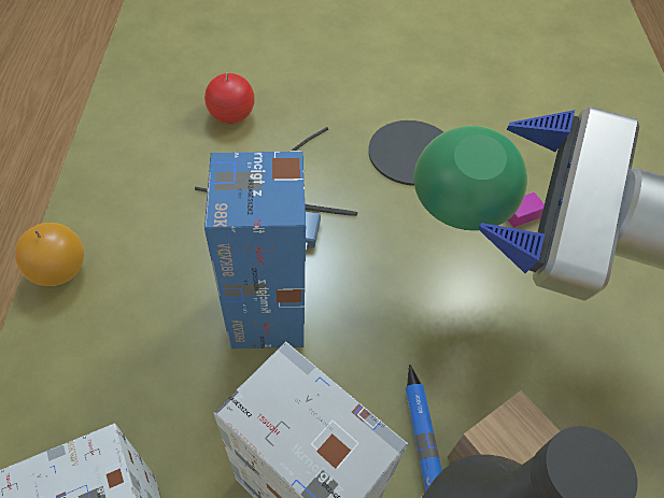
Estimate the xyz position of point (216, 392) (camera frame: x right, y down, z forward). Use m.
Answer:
(-0.104, 0.129, 0.529)

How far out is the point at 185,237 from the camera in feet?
2.05

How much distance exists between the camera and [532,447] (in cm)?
45.4

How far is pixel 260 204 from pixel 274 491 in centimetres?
19.0

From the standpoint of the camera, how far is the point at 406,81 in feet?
2.58

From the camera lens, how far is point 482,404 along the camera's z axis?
536mm

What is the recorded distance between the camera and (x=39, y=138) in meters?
1.72

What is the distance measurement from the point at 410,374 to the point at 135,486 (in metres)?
0.26

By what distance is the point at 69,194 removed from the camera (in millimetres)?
652

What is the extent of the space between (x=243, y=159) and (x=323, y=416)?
0.19 m

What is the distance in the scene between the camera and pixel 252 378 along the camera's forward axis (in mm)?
369

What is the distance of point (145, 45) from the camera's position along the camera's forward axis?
80.9 cm

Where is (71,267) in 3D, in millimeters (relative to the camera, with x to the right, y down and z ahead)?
(-251, 18, 559)

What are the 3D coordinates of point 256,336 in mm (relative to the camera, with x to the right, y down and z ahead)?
(-68, 79, 534)

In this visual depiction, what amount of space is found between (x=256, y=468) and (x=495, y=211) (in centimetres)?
26.3

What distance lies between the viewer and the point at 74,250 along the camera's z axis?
56.0 centimetres
